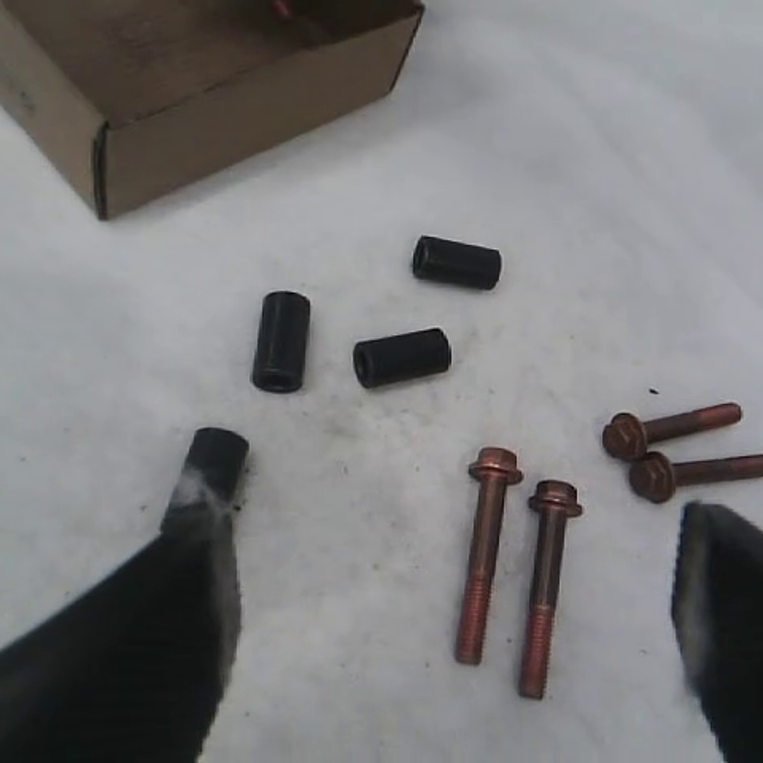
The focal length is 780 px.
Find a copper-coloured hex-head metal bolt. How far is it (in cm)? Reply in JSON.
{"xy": [555, 499], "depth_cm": 28.7}
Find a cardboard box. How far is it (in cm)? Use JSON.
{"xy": [142, 96], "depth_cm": 31.3}
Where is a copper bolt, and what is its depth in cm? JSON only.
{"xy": [630, 436], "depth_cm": 31.1}
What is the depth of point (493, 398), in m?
0.31
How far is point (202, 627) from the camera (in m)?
0.10
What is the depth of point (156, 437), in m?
0.26
